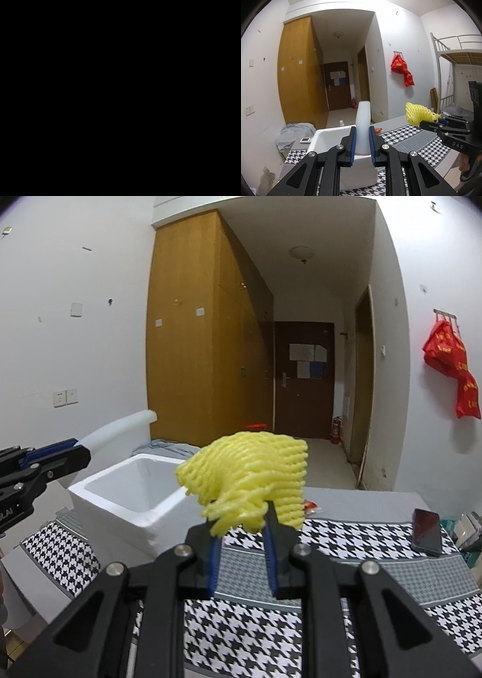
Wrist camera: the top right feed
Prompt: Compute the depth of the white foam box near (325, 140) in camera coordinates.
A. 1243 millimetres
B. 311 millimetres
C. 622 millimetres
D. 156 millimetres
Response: B

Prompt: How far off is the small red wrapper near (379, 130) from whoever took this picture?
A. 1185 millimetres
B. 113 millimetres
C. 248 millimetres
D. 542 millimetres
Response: D

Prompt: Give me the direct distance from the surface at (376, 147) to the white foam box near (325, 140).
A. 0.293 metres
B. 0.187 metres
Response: A

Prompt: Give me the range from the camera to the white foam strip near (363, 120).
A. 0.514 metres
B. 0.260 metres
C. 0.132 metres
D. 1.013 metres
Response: C

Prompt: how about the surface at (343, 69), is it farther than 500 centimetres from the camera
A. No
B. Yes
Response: A

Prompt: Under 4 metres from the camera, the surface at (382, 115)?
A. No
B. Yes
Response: B

